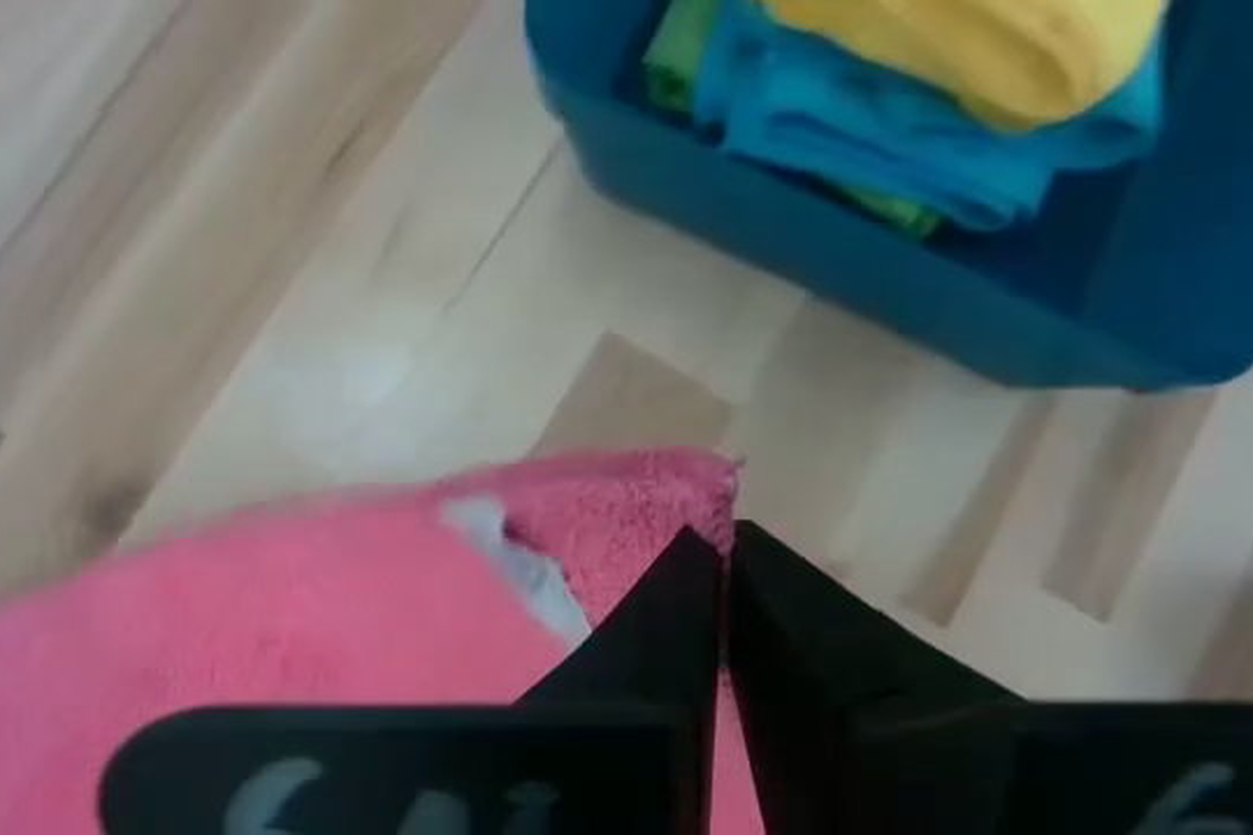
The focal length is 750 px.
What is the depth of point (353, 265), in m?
0.22
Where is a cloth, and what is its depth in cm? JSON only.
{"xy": [820, 114], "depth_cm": 18.6}
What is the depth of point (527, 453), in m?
0.22
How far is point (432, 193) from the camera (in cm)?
22.8
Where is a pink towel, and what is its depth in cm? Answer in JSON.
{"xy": [321, 601], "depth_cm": 21.2}
